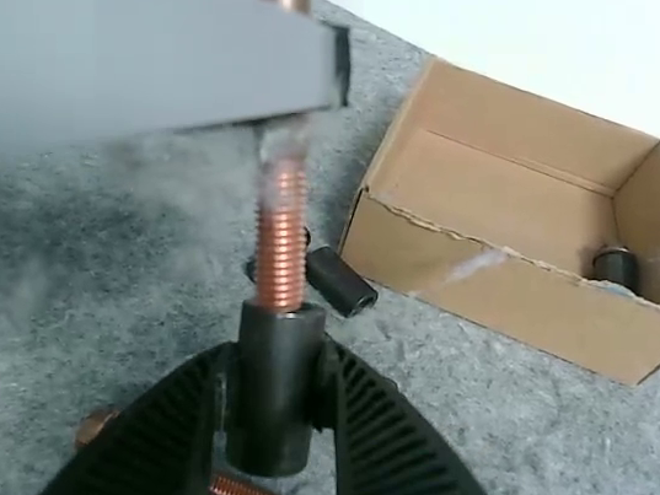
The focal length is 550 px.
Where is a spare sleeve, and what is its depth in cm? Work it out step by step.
Location: (338, 280)
Edge pixels: (321, 295), (350, 266)
Apparent size = sqrt((350 - 321)^2 + (295 - 266)^2) = 41 px
Physical size: about 1.9 cm
Depth = focal length * physical size / apparent size = 550 * 1.9 / 41 = 25.5 cm
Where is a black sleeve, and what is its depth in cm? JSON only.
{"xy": [269, 386], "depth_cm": 12.2}
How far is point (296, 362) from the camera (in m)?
0.122
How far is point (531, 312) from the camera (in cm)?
24.7
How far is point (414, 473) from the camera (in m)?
0.087
